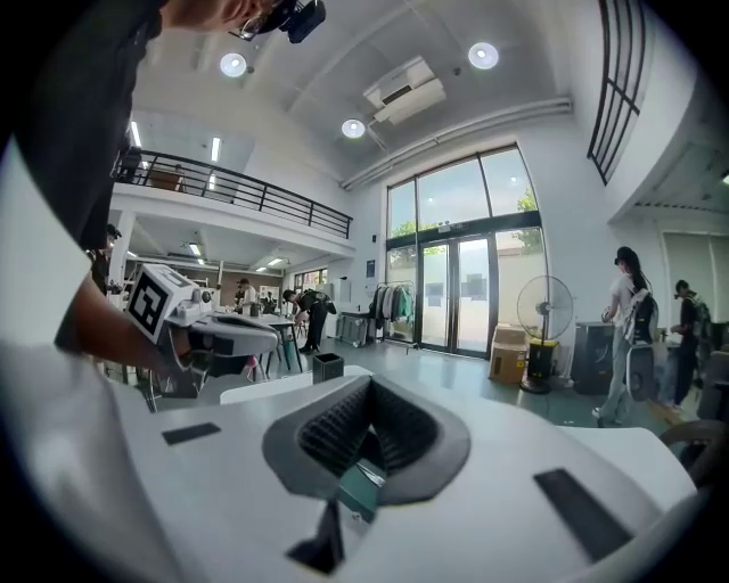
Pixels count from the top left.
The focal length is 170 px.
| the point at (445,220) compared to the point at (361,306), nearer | point at (445,220) |
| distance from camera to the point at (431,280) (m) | 3.84 |
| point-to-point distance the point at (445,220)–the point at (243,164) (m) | 6.35 |
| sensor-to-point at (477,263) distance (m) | 3.16 |
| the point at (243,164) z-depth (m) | 4.07 |
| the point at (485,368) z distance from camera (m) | 2.51 |
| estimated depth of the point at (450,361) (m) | 2.98 |
